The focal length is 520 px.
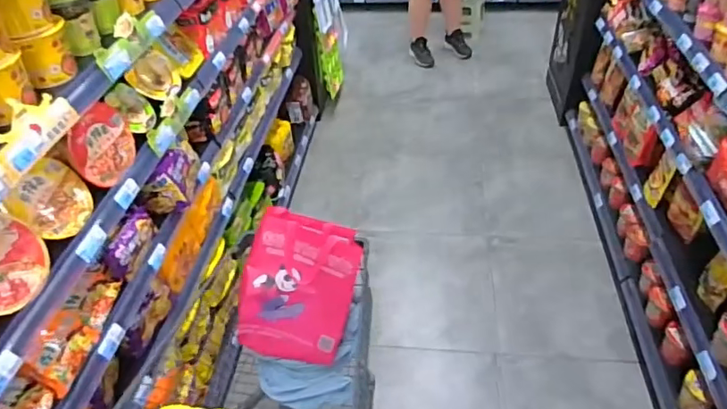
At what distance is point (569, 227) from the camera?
87.83 inches

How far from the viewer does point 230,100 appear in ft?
6.149

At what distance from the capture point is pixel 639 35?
2.175 metres

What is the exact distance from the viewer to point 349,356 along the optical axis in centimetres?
129.0

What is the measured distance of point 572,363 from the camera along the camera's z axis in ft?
6.107

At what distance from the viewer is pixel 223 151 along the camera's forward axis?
5.992 feet

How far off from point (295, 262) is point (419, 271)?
3.509 ft

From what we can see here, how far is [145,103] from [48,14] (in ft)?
1.368

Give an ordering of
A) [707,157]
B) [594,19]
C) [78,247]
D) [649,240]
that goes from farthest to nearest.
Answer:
[594,19], [649,240], [707,157], [78,247]

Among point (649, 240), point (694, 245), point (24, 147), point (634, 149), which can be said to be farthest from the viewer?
point (634, 149)

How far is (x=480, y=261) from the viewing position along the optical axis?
7.193 ft

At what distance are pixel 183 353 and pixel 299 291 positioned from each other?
517 millimetres

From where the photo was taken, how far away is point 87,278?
1204 millimetres

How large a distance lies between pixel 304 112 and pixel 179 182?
151.4 cm

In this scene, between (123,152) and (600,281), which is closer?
(123,152)

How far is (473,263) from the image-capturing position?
2197 millimetres

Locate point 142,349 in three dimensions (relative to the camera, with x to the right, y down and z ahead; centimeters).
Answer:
(-57.1, 37.5, 134.8)

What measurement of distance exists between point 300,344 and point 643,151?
5.192 ft

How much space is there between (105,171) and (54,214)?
15.5cm

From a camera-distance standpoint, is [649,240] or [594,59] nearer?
[649,240]

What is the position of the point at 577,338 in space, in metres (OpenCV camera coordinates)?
(0.796, 0.500, 1.935)

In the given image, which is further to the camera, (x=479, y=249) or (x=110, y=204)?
(x=479, y=249)

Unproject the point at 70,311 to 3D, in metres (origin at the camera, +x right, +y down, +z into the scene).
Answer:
(-0.633, 0.230, 1.127)
